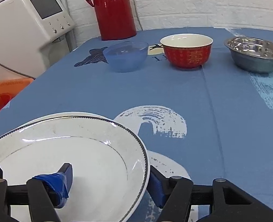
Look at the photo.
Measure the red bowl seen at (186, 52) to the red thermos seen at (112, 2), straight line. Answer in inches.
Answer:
17.3 in
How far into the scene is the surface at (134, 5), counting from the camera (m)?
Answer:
0.737 m
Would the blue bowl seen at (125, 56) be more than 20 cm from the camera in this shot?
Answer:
yes
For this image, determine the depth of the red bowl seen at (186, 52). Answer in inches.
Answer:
13.9 in
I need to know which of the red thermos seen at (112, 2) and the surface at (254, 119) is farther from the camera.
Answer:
the red thermos seen at (112, 2)
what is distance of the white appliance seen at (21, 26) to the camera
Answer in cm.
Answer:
59.6 cm
